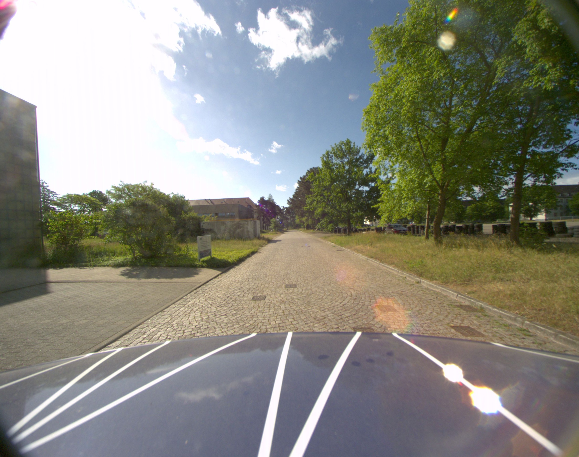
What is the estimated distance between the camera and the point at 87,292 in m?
5.55

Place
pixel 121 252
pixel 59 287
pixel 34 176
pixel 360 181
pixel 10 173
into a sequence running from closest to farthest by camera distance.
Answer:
1. pixel 59 287
2. pixel 121 252
3. pixel 10 173
4. pixel 34 176
5. pixel 360 181

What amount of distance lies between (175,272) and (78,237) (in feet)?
24.2

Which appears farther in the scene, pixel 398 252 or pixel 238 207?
pixel 238 207

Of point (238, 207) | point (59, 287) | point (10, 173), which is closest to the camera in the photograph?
point (59, 287)

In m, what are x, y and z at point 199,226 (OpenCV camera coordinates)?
(-10.67, -0.47, 23.75)

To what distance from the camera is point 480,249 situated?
26.8ft

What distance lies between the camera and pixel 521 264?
19.6ft

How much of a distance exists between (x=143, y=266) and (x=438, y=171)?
15163mm

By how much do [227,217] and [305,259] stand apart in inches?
2420

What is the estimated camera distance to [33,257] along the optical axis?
9.02 metres

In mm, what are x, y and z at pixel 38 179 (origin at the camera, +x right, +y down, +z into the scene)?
(-17336, -3538, 13985)

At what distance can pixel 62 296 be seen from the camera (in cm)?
525

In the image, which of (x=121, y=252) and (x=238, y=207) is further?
(x=238, y=207)

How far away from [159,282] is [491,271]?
966 centimetres

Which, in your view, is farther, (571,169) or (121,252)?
(121,252)

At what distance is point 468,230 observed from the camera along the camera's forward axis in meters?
21.6

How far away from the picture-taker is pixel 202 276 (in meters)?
7.39

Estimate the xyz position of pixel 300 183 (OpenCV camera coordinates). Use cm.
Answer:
(236, -1179, 5067)

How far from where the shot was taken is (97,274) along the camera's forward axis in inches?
298

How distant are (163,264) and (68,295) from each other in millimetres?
3536

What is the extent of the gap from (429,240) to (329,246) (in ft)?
22.7

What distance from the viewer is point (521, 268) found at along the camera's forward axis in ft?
17.5
